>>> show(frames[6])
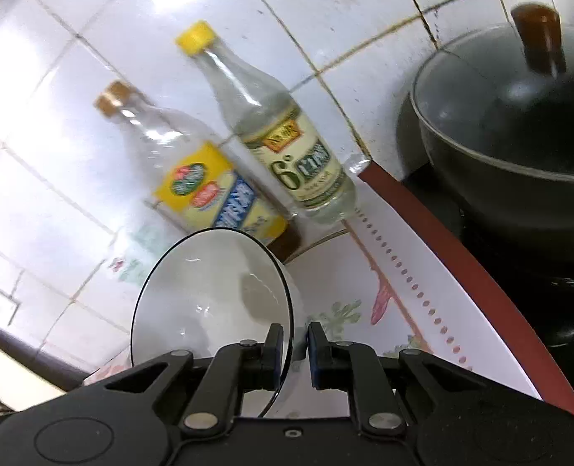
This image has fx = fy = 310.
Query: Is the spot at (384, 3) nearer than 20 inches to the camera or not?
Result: yes
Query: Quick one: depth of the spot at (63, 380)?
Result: about 17.0 inches
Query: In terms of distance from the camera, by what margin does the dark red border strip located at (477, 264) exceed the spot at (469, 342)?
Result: about 1.1 inches
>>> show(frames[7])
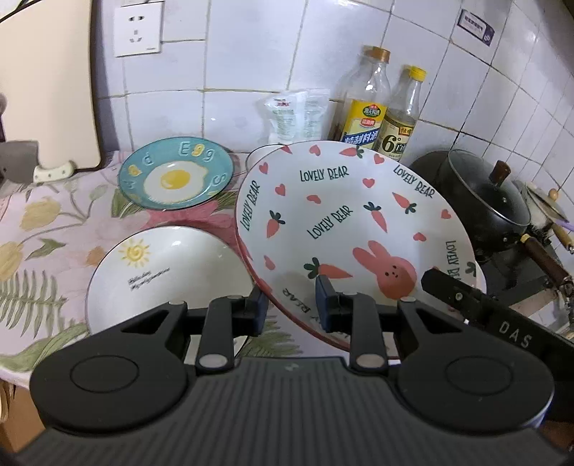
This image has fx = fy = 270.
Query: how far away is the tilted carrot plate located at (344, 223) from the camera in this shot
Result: about 8.7 inches
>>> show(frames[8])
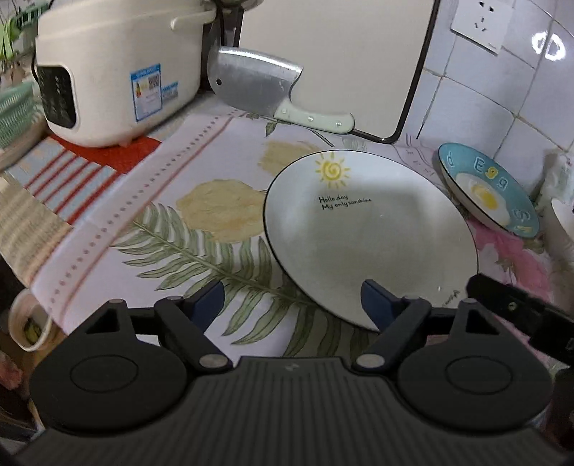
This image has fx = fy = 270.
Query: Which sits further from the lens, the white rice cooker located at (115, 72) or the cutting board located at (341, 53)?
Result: the cutting board
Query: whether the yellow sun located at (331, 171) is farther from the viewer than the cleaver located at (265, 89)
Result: no
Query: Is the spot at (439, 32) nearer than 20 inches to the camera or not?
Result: yes
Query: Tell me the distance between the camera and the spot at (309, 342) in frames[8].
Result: about 6.8 inches
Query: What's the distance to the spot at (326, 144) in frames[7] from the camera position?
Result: about 9.6 inches
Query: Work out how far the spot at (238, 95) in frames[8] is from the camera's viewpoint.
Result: about 14.4 inches
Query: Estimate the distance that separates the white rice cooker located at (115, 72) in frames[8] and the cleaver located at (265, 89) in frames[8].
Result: about 8.4 inches
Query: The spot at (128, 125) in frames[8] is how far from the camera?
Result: about 10.4 inches
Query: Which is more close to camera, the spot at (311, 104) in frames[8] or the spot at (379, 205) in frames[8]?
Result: the spot at (379, 205) in frames[8]
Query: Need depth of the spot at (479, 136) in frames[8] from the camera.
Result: about 13.6 inches
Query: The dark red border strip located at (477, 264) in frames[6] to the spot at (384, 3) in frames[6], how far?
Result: about 11.2 inches
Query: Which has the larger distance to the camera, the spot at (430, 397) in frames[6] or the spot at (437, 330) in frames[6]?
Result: the spot at (437, 330) in frames[6]
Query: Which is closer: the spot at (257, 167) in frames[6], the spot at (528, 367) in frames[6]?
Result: the spot at (528, 367) in frames[6]
